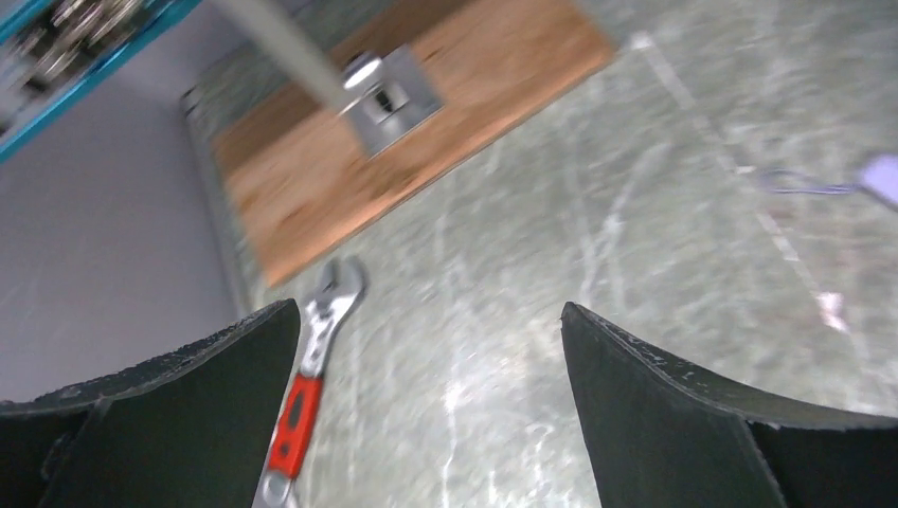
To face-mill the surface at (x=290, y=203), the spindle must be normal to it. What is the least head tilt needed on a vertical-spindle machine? 1°
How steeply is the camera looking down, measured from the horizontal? 69°
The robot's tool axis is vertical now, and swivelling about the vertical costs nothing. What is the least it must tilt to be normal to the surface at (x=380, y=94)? 78°
